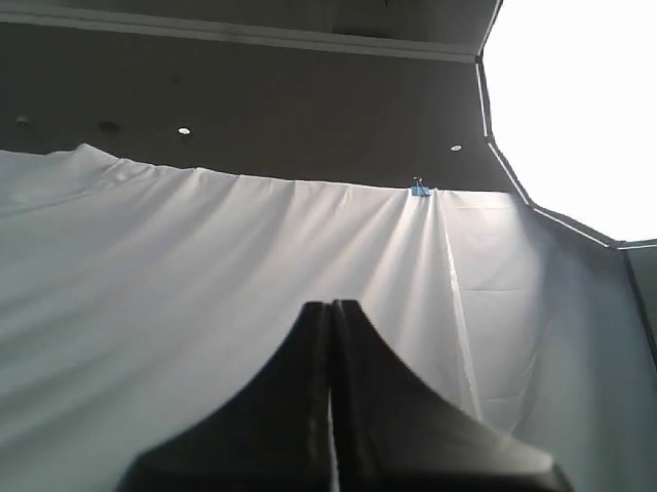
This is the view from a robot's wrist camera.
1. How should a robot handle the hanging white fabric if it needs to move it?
Grip it gently near an edge and move it slowly so it doesn't snag or tear.
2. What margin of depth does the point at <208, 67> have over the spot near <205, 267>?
around 1.14 m
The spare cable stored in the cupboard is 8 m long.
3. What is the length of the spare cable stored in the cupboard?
8 m
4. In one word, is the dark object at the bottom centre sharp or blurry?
Blurry
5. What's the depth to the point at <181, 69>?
around 1.71 m
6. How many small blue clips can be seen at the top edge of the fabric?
Just one
